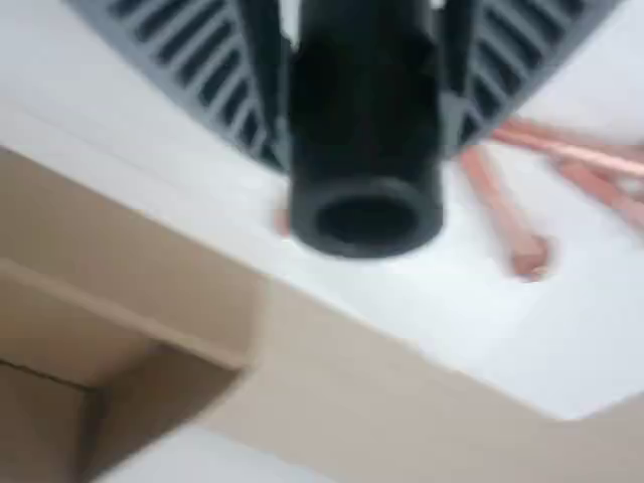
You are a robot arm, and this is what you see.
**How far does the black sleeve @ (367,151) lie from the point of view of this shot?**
~11.5 cm

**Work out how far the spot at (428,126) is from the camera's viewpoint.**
~12.1 cm

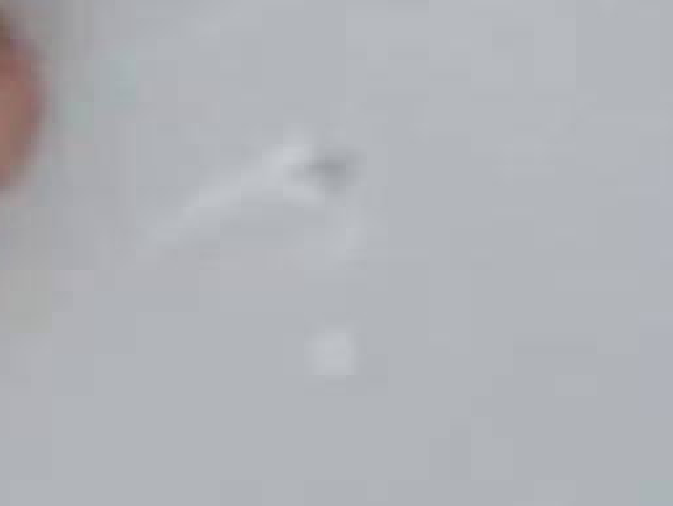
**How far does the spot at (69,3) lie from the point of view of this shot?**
~15.3 cm

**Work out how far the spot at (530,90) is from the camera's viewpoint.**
~17.4 cm

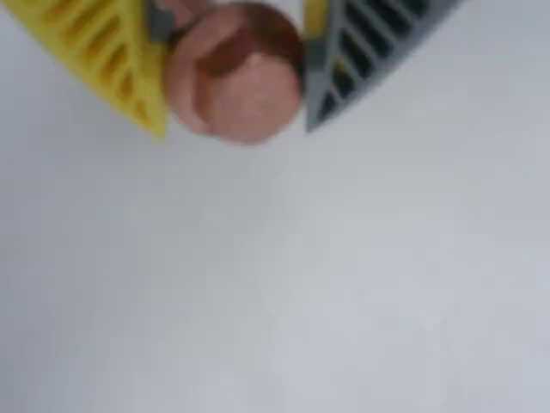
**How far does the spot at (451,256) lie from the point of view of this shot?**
~20.5 cm

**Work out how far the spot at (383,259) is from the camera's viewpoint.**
~19.6 cm

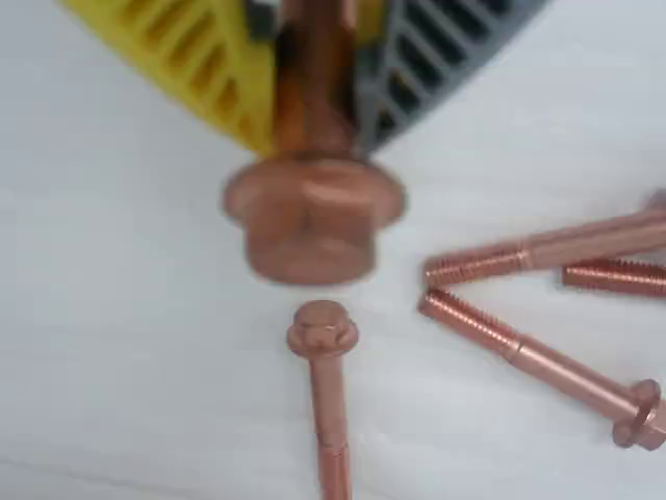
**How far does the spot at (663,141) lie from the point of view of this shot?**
~13.7 cm

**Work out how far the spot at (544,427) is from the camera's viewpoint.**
~15.4 cm

